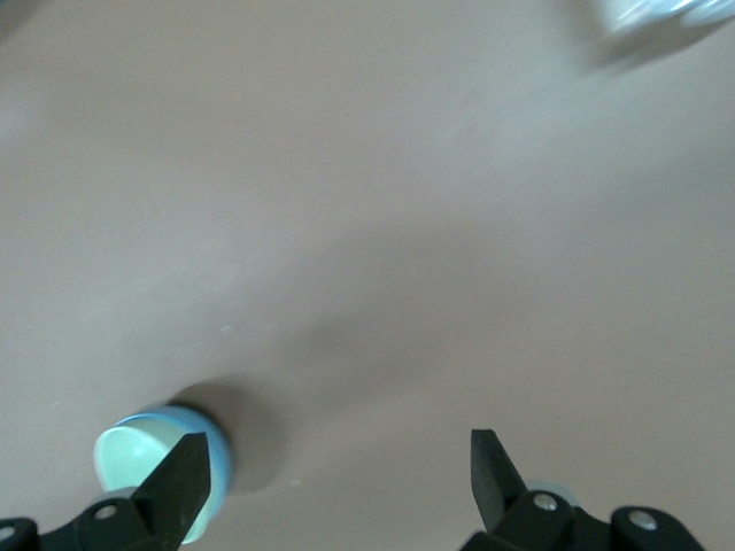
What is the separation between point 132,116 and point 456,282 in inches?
13.34

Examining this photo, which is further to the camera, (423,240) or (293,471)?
(293,471)

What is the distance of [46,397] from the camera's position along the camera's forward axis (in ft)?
1.672

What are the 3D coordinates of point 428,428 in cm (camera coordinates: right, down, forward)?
(5.7, 14.8, 43.4)

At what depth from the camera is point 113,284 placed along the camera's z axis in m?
0.459

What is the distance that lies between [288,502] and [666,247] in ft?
1.462

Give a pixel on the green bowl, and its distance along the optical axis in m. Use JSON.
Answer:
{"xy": [129, 457], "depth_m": 0.438}

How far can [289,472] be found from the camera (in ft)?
1.556

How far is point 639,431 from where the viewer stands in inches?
15.65

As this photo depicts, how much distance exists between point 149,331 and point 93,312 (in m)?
0.067

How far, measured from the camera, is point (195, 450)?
13.8cm

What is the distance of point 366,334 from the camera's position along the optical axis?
1.388 ft

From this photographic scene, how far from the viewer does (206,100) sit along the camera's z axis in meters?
0.399

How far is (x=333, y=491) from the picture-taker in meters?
0.470

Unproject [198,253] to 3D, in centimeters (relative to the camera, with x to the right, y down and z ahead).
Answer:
(-16.9, -2.4, 43.4)

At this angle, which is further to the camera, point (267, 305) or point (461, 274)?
point (267, 305)

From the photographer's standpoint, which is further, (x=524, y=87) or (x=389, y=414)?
(x=389, y=414)

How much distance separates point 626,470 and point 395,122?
0.379m

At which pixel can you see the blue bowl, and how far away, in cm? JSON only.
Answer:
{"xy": [222, 462], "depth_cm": 44.8}
